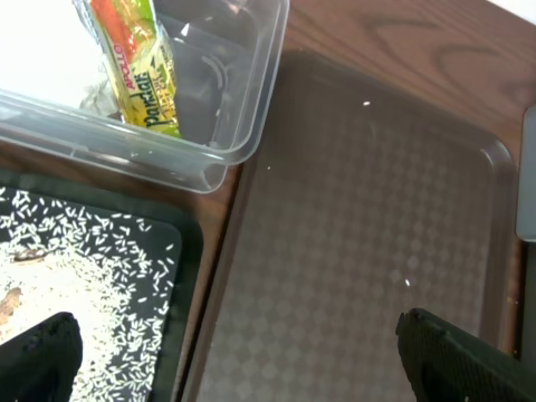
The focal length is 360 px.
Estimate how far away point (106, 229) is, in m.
0.281
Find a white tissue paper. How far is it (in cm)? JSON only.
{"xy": [35, 54], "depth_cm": 26.7}
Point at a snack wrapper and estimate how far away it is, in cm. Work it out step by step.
Location: (128, 31)
Opposite edges: (110, 76), (171, 51)
Span in pixels = sqrt((171 - 110)^2 + (76 - 51)^2) = 66 px
True span: about 4.9 cm
Distance = focal length * true span / span in pixels = 360 * 4.9 / 66 = 26.7 cm
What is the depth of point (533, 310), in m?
0.369
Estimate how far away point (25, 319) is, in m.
0.258
